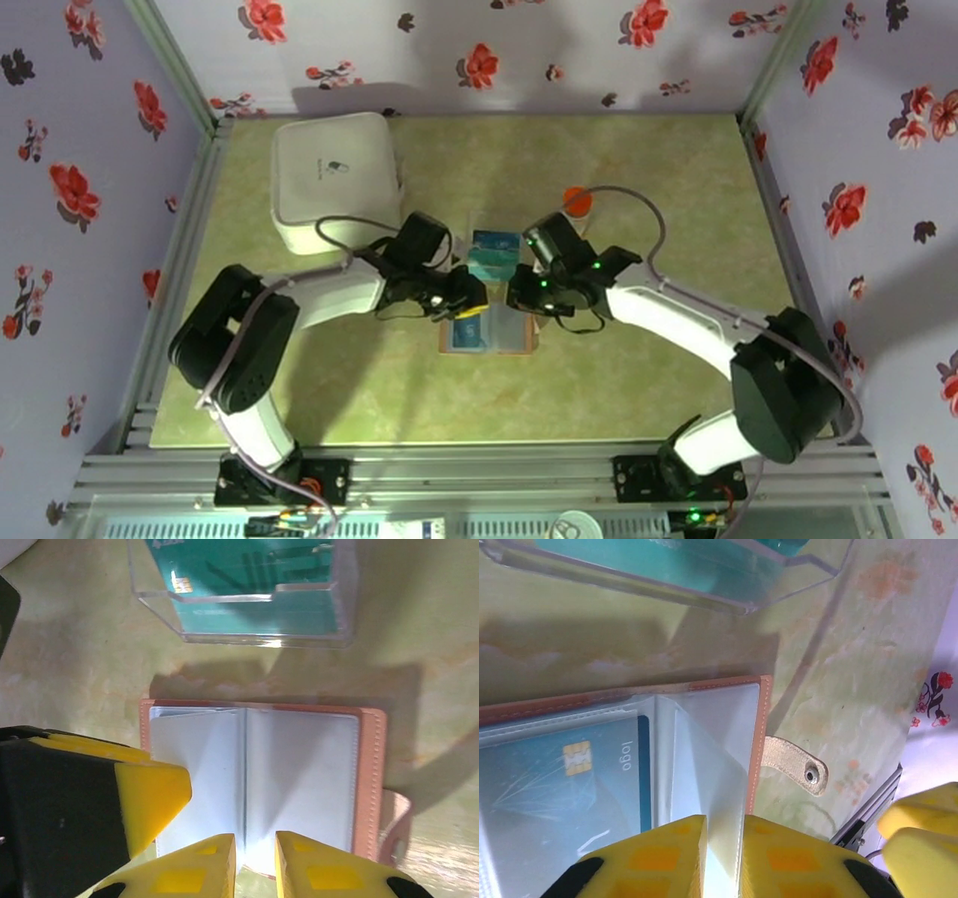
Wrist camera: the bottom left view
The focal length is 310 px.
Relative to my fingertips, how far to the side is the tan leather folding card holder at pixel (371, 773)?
Right 61 millimetres.
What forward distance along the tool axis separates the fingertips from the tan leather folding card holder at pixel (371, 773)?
Approx. 65 millimetres.
